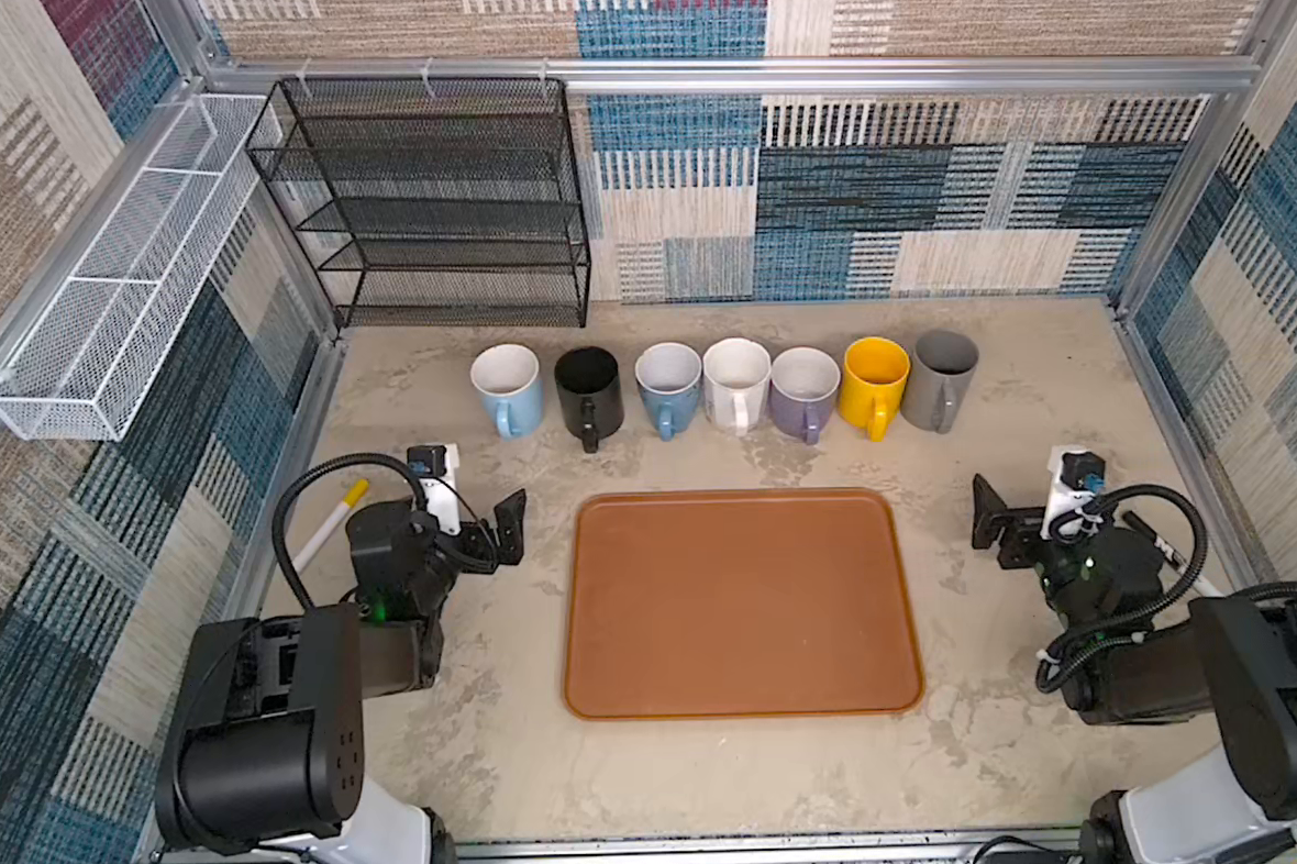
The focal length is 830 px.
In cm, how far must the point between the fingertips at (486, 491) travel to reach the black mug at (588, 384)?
18.0
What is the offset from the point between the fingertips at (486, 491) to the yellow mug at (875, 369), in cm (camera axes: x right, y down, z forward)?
47.0, -14.2, 13.0
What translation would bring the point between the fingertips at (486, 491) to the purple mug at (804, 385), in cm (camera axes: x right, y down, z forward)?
38.0, -12.2, 15.4
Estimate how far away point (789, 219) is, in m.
1.162
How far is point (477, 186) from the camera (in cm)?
111.6
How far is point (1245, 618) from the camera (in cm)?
51.6
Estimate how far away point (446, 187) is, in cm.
111.8
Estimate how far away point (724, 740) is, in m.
0.847
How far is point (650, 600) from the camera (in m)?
0.944
